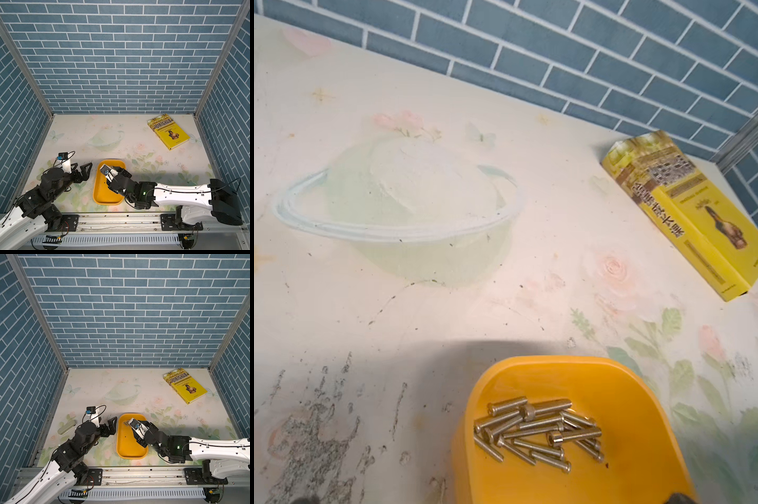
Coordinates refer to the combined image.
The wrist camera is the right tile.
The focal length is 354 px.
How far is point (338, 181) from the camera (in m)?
0.34
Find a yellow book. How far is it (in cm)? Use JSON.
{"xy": [691, 212], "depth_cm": 51.3}
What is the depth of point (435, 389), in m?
0.28
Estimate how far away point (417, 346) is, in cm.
28.9
